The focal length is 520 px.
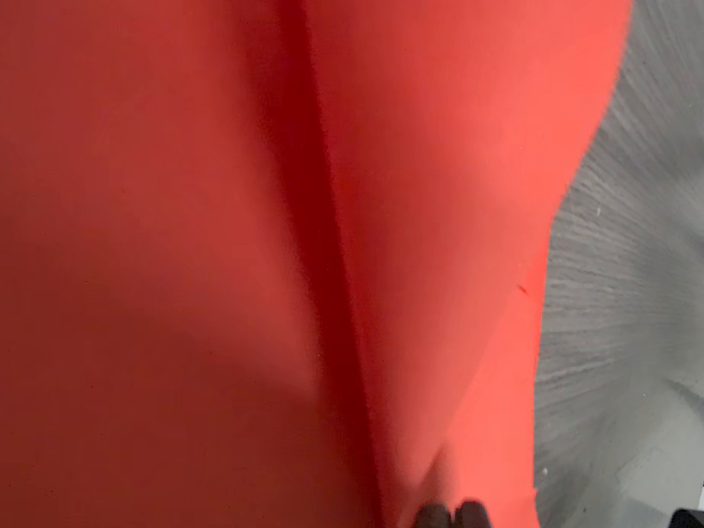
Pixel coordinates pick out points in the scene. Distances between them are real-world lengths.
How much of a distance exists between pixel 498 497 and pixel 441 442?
0.118ft

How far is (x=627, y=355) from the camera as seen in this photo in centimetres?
18.4

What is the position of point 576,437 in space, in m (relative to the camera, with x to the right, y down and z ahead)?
(0.072, 0.052, 0.156)

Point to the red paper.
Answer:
(91,199)

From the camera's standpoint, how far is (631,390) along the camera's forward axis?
0.199m

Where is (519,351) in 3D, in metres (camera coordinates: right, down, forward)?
(0.037, 0.018, 0.109)

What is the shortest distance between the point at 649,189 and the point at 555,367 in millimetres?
76

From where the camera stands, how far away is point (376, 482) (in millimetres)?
87

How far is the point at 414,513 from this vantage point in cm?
9.0

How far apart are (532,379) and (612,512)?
0.145 metres

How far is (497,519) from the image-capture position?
117mm

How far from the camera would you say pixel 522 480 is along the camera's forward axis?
0.407ft

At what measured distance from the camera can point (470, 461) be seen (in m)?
0.102

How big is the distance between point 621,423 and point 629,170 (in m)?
0.109

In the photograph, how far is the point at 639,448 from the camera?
0.776 ft
